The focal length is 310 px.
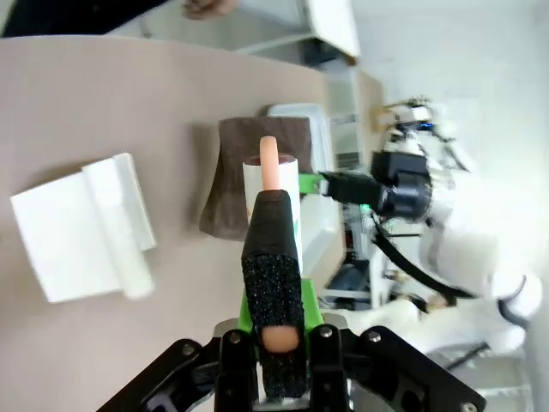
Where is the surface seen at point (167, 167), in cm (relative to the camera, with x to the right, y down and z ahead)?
(-14.0, -6.8, 36.3)

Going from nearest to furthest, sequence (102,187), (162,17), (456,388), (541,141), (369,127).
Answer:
(456,388) < (102,187) < (162,17) < (369,127) < (541,141)

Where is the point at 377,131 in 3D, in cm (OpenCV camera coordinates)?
(74.9, -70.3, 225.6)

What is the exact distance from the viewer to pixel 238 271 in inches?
19.67

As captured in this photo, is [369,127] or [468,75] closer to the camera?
[369,127]

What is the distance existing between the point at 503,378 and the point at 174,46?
157.29 inches

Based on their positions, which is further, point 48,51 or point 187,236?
point 187,236

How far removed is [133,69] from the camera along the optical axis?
30.3 centimetres

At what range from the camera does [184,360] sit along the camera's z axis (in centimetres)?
9.7

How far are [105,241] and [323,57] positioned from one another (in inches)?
155.77

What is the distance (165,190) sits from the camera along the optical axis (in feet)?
1.186

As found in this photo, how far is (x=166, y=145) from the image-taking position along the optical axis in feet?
1.180

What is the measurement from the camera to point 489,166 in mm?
3071

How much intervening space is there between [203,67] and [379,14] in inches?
153.60

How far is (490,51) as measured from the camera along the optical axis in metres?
2.634

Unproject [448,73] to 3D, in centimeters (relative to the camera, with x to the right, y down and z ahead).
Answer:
(200.3, -177.8, 303.0)

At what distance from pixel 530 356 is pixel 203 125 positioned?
13.839ft

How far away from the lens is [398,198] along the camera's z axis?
13.91 inches

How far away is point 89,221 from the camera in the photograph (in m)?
0.212

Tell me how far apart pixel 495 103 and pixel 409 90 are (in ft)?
3.586

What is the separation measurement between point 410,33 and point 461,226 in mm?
3814

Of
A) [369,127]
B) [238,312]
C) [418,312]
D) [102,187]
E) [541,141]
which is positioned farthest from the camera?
[541,141]

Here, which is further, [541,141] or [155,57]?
[541,141]
